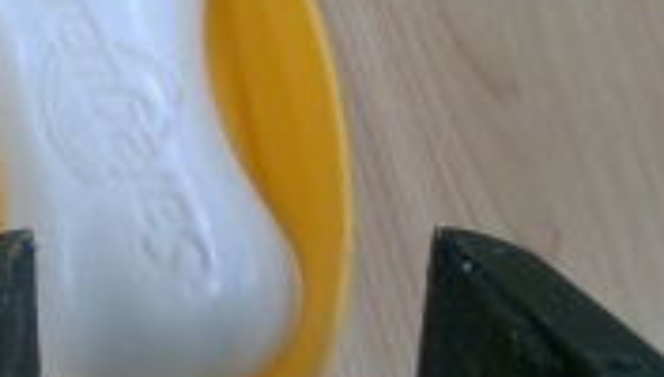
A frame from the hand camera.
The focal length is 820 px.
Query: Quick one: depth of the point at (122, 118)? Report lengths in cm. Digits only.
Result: 12.6
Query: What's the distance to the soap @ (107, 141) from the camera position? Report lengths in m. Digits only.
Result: 0.125
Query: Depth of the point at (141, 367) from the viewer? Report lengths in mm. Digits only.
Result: 123
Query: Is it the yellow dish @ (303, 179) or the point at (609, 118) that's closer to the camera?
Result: yellow dish @ (303, 179)
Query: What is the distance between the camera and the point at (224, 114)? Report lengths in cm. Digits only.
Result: 14.4
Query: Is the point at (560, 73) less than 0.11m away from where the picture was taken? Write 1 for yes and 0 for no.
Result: 0
